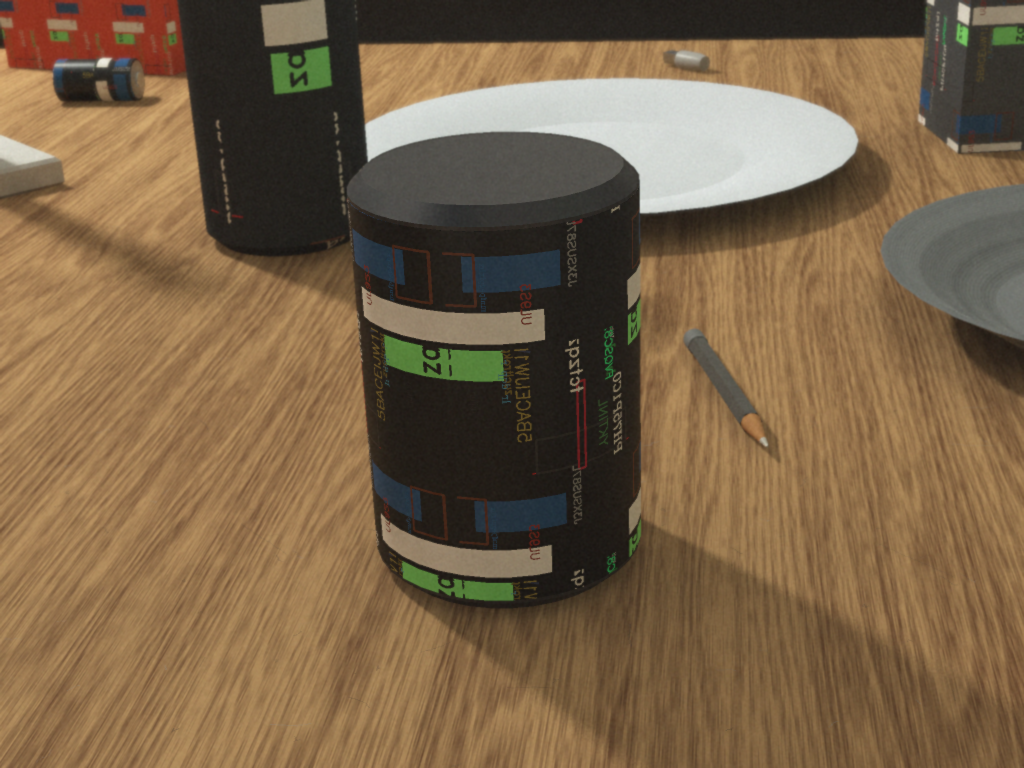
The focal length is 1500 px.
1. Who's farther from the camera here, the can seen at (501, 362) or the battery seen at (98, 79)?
the battery
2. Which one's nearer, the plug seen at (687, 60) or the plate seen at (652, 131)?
the plate
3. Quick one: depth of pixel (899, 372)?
0.518 meters
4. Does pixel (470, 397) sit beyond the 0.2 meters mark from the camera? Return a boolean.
true
